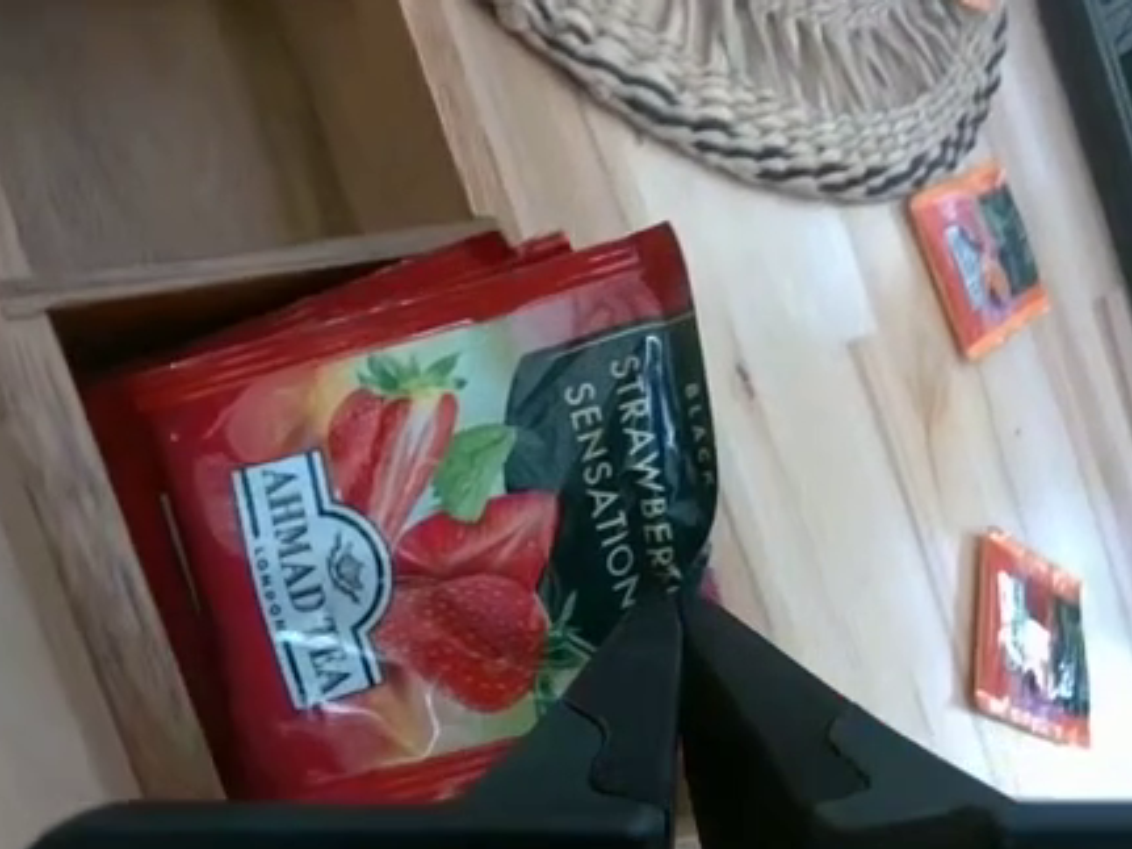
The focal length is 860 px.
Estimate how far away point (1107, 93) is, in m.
0.41
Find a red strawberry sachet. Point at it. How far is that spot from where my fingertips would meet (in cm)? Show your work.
Where the fingertips would meet: at (684, 626), depth ~ 10.9 cm
Red strawberry sachet: at (437, 458), depth ~ 11.5 cm
Forward = object depth - fingertip depth = 11.5 - 10.9 = 0.6 cm
Right of the fingertips ~ -3.2 cm
Down from the fingertips ~ -2.1 cm
Distance = sqrt(forward**2 + right**2 + down**2) = sqrt(0.6**2 + (-3.2)**2 + (-2.1)**2) = 3.9 cm
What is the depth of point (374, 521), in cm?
11.4
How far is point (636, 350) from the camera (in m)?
0.12
